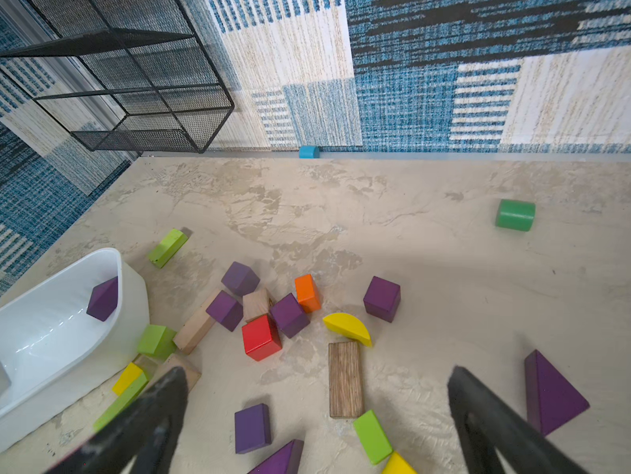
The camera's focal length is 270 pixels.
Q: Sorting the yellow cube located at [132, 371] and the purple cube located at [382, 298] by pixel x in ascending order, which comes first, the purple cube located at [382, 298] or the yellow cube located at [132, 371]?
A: The yellow cube.
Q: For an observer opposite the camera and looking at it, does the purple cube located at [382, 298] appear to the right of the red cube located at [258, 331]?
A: No.
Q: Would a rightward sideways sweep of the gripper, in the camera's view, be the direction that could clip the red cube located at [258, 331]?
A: No.
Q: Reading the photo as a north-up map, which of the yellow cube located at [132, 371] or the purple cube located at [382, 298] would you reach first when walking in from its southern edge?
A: The yellow cube.
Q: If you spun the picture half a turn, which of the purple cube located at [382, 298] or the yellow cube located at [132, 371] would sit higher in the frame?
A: The yellow cube.
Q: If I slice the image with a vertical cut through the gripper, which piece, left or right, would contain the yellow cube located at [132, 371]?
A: Left.
